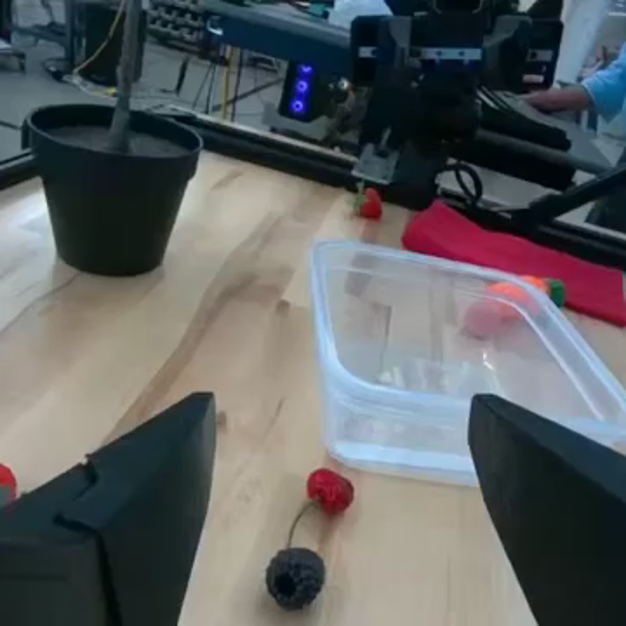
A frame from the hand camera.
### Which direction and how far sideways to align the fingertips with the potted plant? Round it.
12 cm to the left

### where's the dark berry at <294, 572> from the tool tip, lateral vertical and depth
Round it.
1 cm to the left, 12 cm down and 8 cm forward

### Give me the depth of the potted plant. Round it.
36 cm

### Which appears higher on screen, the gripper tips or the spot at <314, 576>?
the gripper tips

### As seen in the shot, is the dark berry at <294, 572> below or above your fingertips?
below

